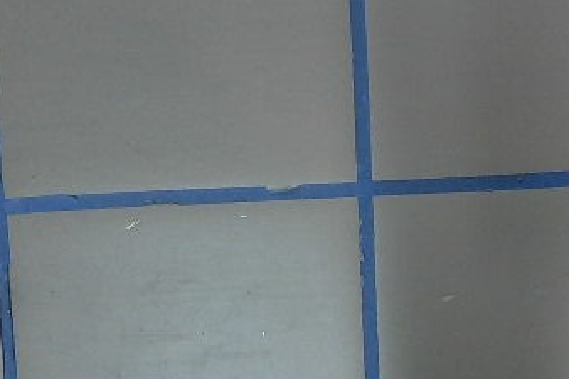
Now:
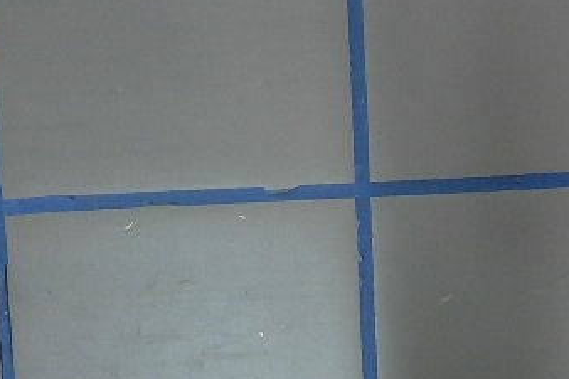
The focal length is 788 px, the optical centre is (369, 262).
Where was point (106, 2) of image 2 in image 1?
[109, 1]
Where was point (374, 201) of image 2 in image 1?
[376, 200]
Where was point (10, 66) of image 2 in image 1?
[13, 65]
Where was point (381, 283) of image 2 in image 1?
[383, 283]
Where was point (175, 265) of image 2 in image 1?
[177, 264]
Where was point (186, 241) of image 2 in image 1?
[188, 240]
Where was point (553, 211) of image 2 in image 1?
[555, 210]
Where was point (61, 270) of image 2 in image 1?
[63, 269]
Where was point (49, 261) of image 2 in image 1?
[51, 260]
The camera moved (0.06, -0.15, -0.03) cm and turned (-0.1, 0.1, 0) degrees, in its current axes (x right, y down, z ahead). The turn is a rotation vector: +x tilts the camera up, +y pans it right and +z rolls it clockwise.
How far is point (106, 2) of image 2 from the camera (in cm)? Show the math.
In image 1: (109, 1)
Lens distortion: small
Without the rotation = (109, 1) rotated by (0.1, -0.1, 0) degrees = (107, -1)
Parallax in y = -1 − 2 = -3 px, too small to triangulate
Estimated depth ≈ 50.2 cm
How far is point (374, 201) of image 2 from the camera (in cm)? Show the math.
In image 1: (376, 200)
Lens distortion: small
Without the rotation = (376, 200) rotated by (0.1, -0.1, 0) degrees = (375, 199)
Parallax in y = 199 − 201 = -2 px, too small to triangulate
Estimated depth ≈ 51.0 cm
